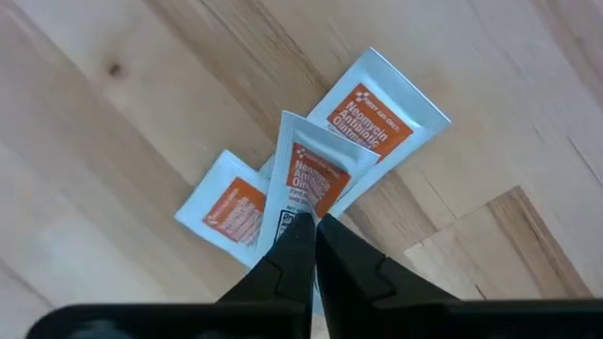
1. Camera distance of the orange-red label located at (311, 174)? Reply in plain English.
In camera coordinates, the orange-red label located at (311, 174) has a depth of 11.2 centimeters.
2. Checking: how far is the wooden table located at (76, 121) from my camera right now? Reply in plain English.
The estimated depth of the wooden table located at (76, 121) from the camera is 11.5 centimeters.
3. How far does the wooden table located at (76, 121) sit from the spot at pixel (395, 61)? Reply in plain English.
The estimated distance from the wooden table located at (76, 121) to the spot at pixel (395, 61) is 10.5 centimeters.
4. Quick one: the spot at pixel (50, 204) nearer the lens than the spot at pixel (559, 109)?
no
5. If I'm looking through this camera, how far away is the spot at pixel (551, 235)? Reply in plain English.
The range from the camera to the spot at pixel (551, 235) is 11.8 centimeters.
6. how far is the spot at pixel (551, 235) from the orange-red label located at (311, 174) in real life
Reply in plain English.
The actual distance between the orange-red label located at (311, 174) and the spot at pixel (551, 235) is close to 8.3 centimeters.
